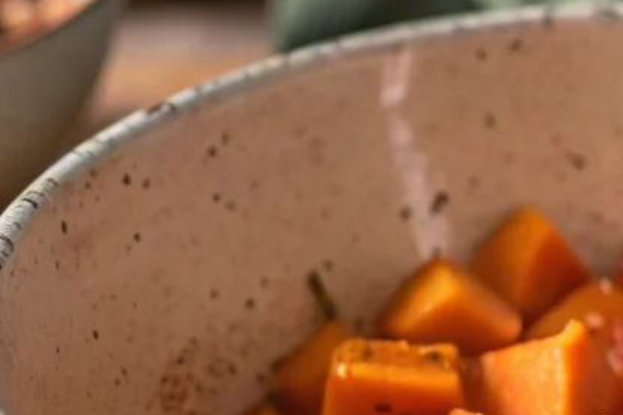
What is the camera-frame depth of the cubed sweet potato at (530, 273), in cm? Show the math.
Opposite edges: (494, 229), (564, 300)
Real size across the line of sight ≈ 2.0 cm
Apparent size = √((564 - 494)² + (300 - 229)²) = 100 px
Focal length ≈ 3370 px
Distance from the camera = focal length × real size / apparent size = 3370 × 2.0 / 100 = 67.4 cm
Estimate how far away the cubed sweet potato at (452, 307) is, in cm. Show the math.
Opposite edges: (388, 305), (521, 334)
Real size across the line of sight ≈ 2.7 cm
Apparent size = √((521 - 388)² + (334 - 305)²) = 136 px
Distance from the camera = focal length × real size / apparent size = 3370 × 2.7 / 136 = 66.9 cm
